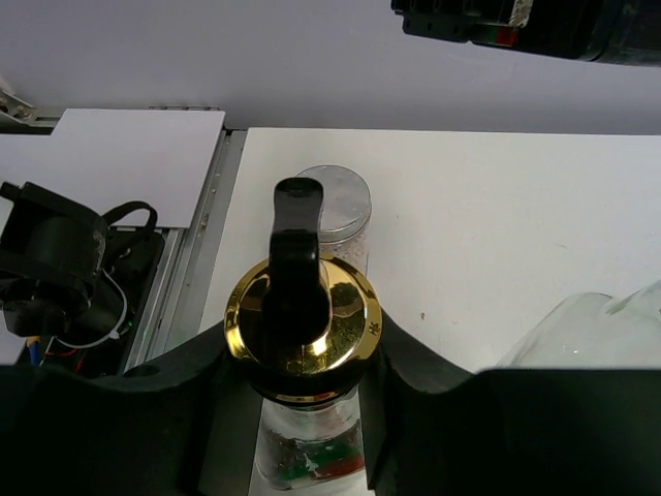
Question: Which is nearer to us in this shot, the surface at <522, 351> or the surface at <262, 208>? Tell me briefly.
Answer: That would be the surface at <522, 351>.

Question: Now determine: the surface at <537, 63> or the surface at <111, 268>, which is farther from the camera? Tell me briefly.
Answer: The surface at <537, 63> is further away.

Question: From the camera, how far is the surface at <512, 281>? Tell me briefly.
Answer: The camera is 38.9 cm from the surface at <512, 281>.

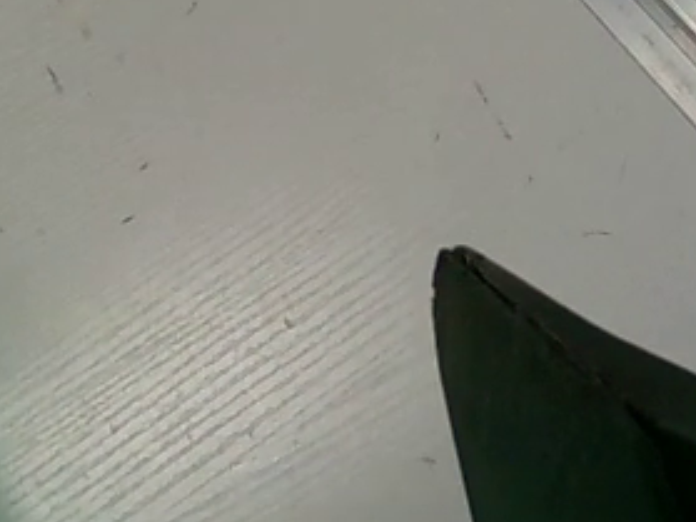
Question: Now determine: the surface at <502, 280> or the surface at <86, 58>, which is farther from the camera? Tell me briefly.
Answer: The surface at <86, 58> is further away.

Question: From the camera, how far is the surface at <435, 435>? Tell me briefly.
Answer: The camera is 34.6 cm from the surface at <435, 435>.

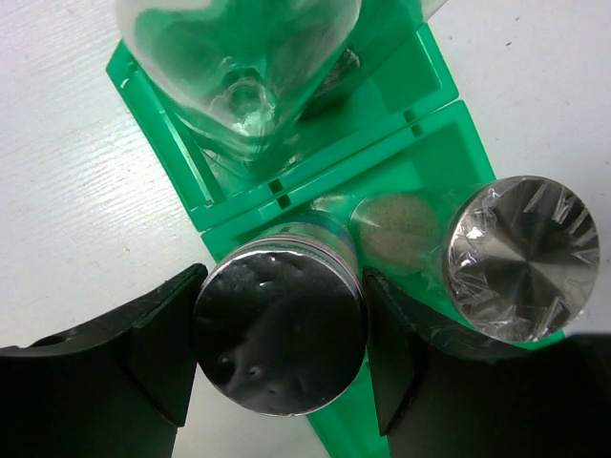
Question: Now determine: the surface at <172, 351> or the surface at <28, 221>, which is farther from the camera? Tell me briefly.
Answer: The surface at <28, 221> is further away.

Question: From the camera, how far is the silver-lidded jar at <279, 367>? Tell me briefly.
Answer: The camera is 11.2 cm from the silver-lidded jar at <279, 367>.

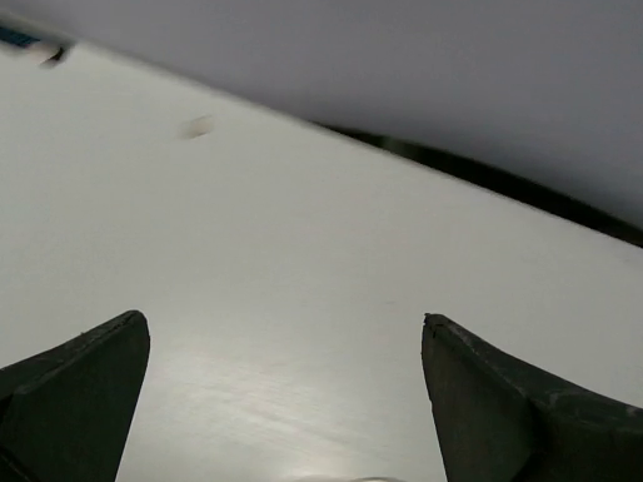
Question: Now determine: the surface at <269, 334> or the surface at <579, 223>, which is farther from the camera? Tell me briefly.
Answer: The surface at <579, 223> is further away.

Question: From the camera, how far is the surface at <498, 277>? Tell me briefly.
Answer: The camera is 53.2 cm from the surface at <498, 277>.

